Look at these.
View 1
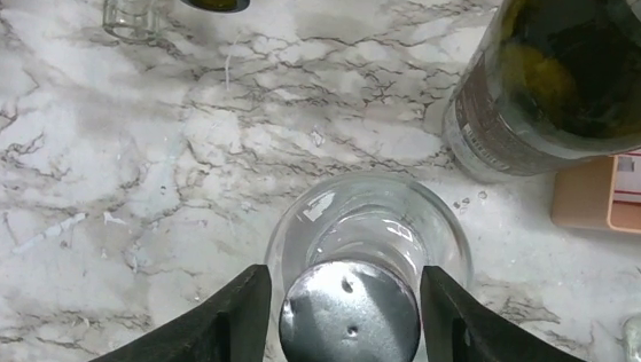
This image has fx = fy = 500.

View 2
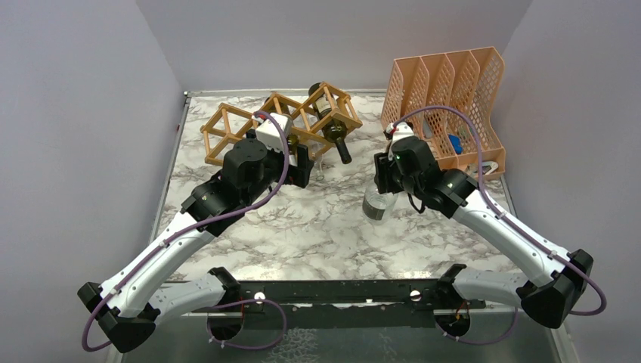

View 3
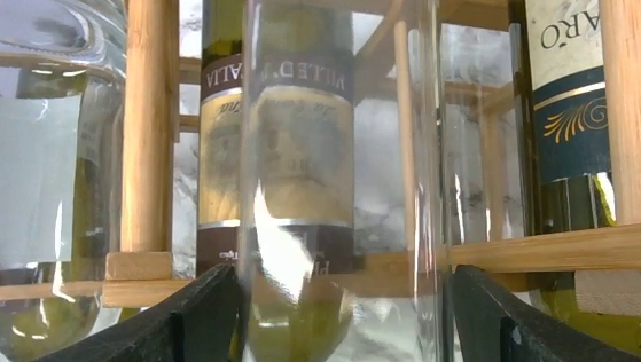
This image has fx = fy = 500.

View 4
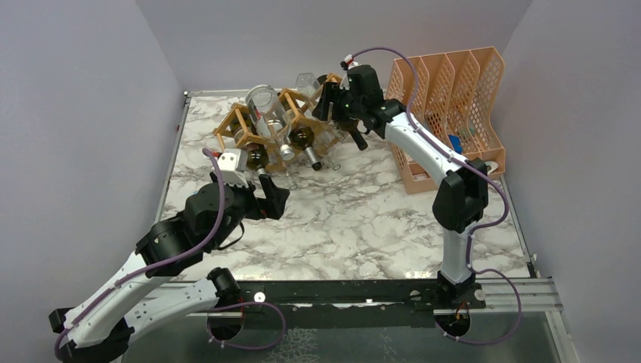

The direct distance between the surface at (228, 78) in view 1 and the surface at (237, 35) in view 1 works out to 3.1 cm.
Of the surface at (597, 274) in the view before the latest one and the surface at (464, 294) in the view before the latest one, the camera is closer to the surface at (597, 274) in the view before the latest one.
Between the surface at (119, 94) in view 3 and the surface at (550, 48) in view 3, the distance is 21.9 cm.
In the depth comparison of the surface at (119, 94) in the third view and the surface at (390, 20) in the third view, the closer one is the surface at (390, 20) in the third view.
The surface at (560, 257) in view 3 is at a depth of 10.7 cm.
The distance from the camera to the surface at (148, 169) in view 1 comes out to 36.8 cm.
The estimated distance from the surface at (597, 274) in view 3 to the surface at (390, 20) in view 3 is 9.3 cm.
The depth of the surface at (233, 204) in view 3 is 21.1 cm.
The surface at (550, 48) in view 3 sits 15.5 cm from the camera.
